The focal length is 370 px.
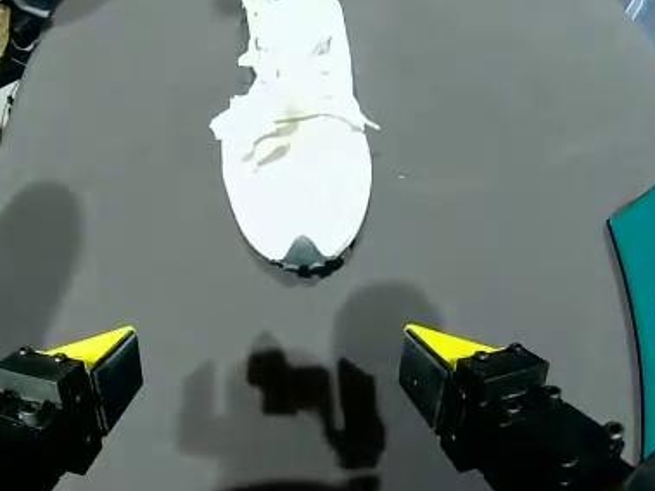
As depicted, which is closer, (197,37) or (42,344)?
(42,344)

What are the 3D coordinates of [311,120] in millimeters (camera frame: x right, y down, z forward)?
(-8, -73, 207)

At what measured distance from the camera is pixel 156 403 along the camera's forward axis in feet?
0.741

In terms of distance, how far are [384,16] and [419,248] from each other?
0.258 m

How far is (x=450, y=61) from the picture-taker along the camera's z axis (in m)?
0.319

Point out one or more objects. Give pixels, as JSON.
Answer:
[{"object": "shoe", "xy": [298, 97]}]

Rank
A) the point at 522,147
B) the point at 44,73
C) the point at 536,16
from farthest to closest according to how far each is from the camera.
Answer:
the point at 536,16
the point at 44,73
the point at 522,147

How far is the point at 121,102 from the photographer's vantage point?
304mm

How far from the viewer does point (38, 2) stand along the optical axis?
76.3 centimetres

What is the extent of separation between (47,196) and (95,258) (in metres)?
0.097

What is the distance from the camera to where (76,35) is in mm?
343

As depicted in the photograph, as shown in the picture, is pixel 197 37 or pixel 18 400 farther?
pixel 197 37

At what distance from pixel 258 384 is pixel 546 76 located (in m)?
0.405

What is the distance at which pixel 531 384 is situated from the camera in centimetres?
7.4

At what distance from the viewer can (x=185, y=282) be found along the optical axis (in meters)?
0.254

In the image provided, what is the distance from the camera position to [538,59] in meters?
0.327

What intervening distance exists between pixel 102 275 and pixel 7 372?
0.225 m

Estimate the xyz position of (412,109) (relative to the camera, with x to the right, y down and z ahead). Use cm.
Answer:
(7.7, -11.6, 30.1)
